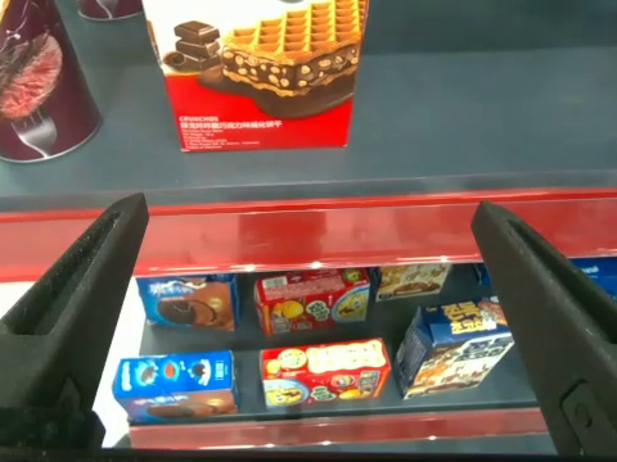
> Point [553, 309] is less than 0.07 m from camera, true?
No
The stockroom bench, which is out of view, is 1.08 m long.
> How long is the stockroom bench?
The stockroom bench is 1.08 m long.
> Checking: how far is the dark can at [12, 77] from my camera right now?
The camera is 0.201 m from the dark can at [12, 77].
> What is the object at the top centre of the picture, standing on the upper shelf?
A box of chocolate waffle biscuits
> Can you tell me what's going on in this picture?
A gripper with two dark fingers is in front of grey shelves with red edges that hold packaged snacks and dark cans.
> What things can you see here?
Two dark gripper fingers, shelves with red edges, dark maroon cans, and several red, blue and other snack boxes.
